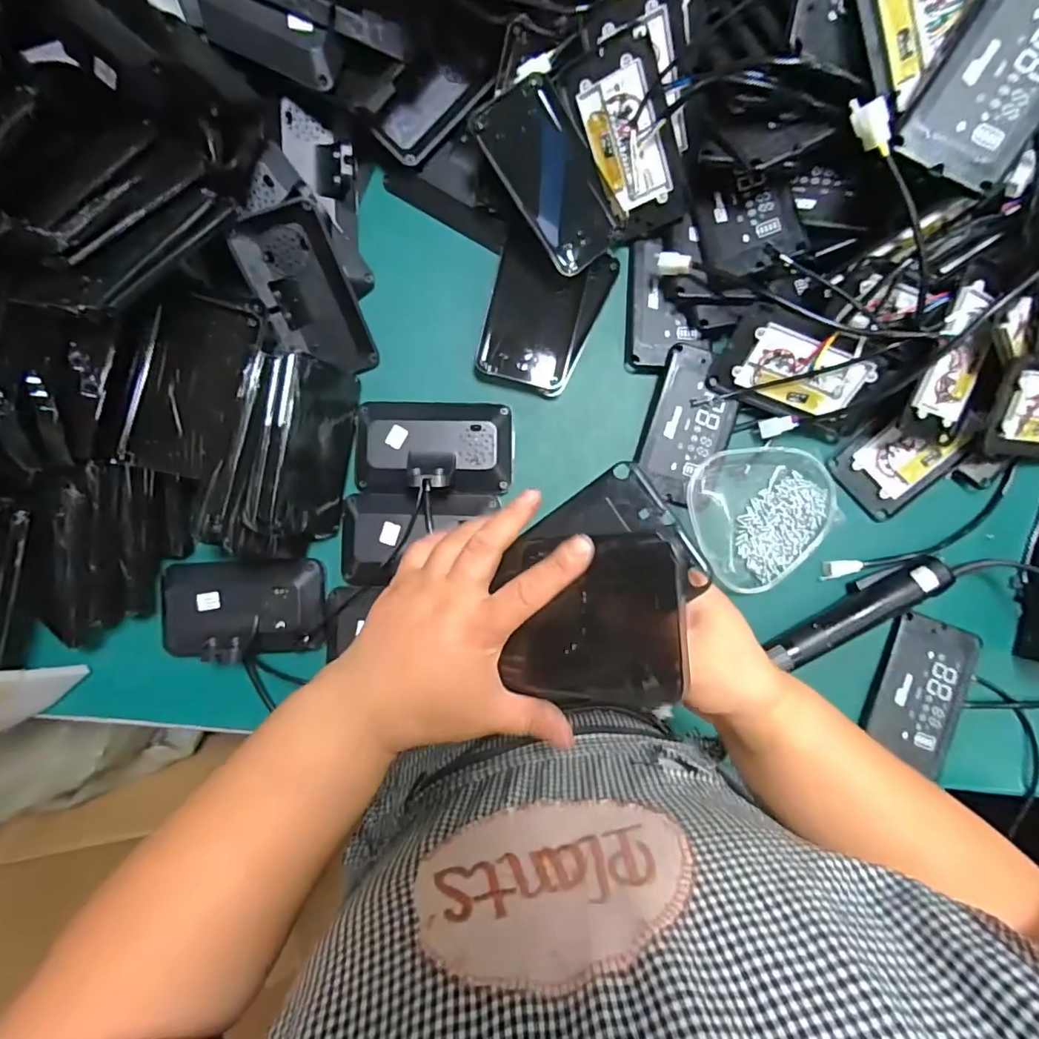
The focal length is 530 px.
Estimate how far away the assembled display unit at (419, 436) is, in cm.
52.4
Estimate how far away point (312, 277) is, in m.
0.512
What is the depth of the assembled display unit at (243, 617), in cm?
51.8
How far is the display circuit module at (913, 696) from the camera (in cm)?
53.9
